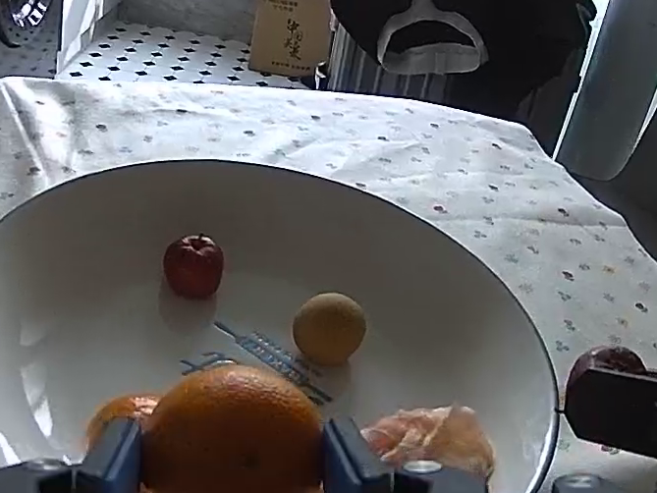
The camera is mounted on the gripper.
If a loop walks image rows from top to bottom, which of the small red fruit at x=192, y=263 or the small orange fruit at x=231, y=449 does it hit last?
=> the small orange fruit
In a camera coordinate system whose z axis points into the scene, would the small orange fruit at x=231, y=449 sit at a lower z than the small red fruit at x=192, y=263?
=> yes
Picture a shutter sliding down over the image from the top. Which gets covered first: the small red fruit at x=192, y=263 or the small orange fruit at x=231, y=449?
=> the small red fruit
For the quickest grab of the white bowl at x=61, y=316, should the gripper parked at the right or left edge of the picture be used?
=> left
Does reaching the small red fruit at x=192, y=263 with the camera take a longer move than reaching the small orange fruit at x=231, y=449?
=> yes
